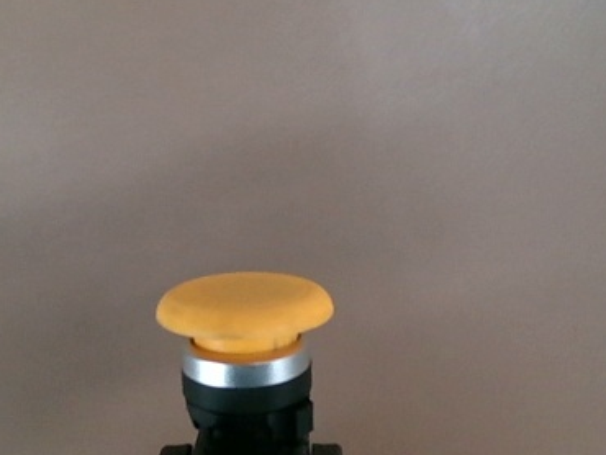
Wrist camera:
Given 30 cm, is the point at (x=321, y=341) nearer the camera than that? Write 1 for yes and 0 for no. 0
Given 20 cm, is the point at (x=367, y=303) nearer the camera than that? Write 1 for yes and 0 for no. 0
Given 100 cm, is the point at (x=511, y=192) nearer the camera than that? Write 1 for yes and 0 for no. 1
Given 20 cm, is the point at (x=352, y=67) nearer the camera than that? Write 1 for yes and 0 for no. 0
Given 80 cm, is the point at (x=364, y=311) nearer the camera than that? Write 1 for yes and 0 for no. 1
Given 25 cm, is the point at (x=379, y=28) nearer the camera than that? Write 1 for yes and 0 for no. 0
